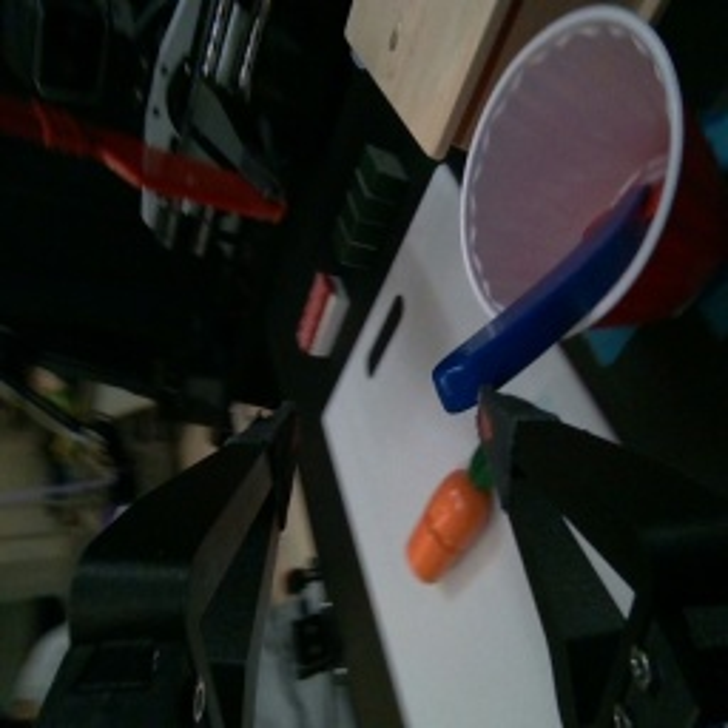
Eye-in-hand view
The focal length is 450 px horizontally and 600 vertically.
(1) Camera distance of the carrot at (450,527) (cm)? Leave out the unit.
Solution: 31.9
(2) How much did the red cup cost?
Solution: I can't tell the cup's price from the photo.
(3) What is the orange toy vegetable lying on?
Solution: It is lying on a white board that looks like a cutting board.
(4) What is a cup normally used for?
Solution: Holding drinks
